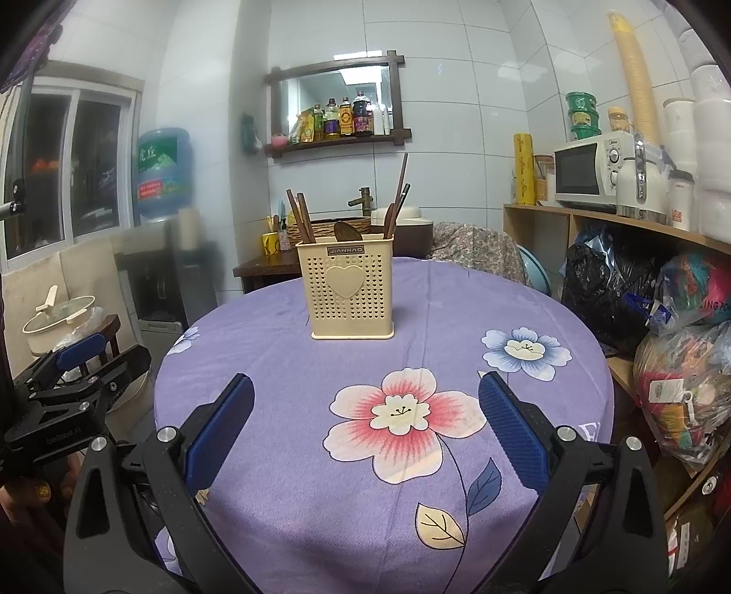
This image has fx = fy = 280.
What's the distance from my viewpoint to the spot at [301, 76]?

Somewhere near 119.6 centimeters.

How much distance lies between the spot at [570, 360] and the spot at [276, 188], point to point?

It's about 152.7 centimeters.

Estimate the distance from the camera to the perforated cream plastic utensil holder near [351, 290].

The depth is 41.4 centimeters.

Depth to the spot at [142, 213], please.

88.2 centimeters.

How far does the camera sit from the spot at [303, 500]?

17.6 centimeters or so.

